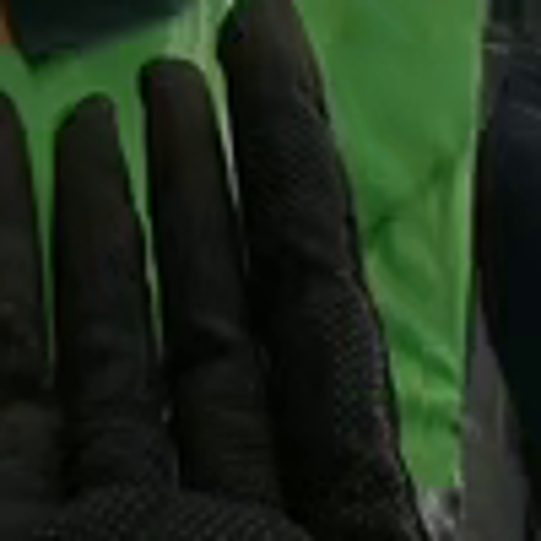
depth from camera for the spot at (381, 73)
A. 2.25 metres B. 0.81 metres C. 3.75 metres D. 1.35 metres
D. 1.35 metres
Tell me how much more distant the spot at (527, 8) is than the spot at (446, 370).
A. 0.68 metres B. 0.39 metres C. 0.22 metres
A. 0.68 metres
The spot at (419, 224) is how far from the camera?
A. 2.53 metres B. 1.39 metres C. 4.59 metres D. 8.35 metres
B. 1.39 metres
How far would I have to move to get from the spot at (403, 18) to the spot at (381, 73) in a straight line?
A. 0.08 metres B. 0.16 metres
A. 0.08 metres
Tell me how far into the scene the spot at (446, 365) sits, measured from the camera.
A. 1.42 metres B. 2.43 metres
A. 1.42 metres
